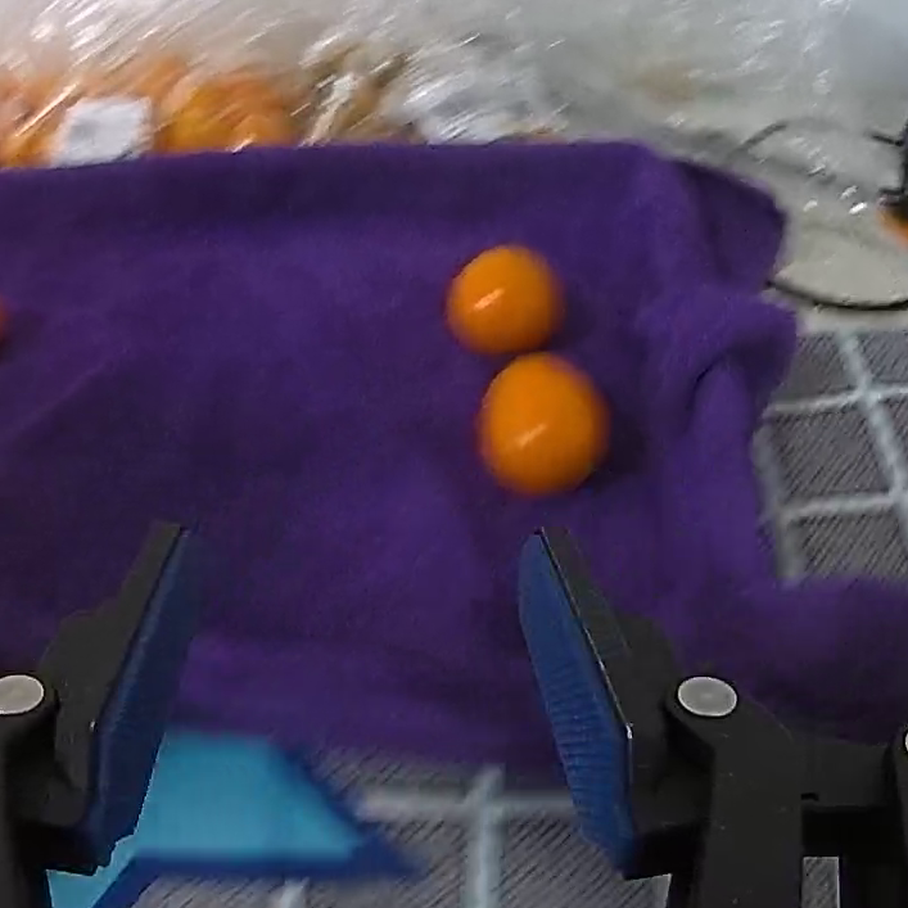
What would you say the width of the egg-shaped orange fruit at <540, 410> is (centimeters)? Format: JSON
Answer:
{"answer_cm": 3.5}
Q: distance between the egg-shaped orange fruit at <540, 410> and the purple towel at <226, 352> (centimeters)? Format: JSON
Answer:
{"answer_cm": 11.5}
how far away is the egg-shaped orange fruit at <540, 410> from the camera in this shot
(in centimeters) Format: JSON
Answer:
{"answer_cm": 19.9}
